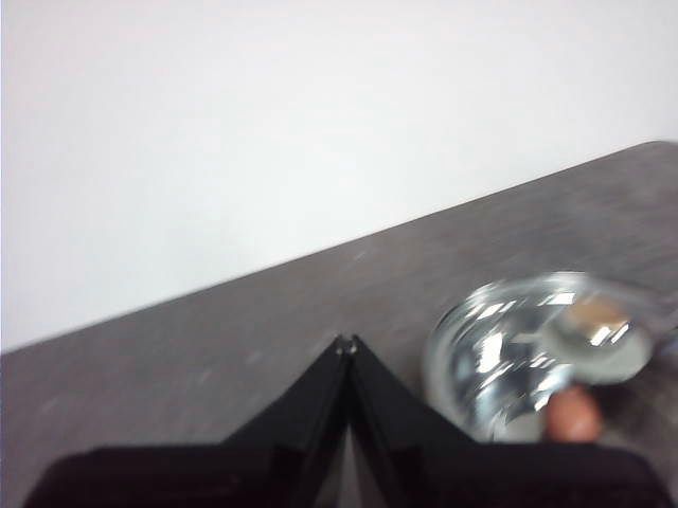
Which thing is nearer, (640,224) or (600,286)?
(600,286)

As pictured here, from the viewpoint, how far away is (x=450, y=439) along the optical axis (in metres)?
0.078

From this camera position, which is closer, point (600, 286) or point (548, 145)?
point (600, 286)

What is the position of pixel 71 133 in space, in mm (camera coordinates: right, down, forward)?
(-344, -151, 605)

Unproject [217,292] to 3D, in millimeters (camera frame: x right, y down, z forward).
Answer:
(-207, 61, 770)

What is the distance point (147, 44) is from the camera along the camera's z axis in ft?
1.948

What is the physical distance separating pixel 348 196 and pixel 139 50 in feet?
1.196

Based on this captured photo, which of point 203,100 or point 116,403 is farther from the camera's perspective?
point 203,100

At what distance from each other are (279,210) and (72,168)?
28.5cm

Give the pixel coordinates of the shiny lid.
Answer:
(530, 355)

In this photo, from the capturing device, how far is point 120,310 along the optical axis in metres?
0.739

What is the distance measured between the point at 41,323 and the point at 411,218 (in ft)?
2.003

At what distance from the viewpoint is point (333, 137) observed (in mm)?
742

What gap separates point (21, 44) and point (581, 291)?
0.657 metres

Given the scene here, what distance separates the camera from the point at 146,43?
593mm

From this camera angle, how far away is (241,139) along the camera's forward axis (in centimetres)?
68.7

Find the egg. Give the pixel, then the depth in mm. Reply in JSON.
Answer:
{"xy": [574, 416], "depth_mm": 392}

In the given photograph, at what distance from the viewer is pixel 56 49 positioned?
0.561 metres

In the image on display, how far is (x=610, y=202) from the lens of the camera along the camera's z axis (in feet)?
2.718
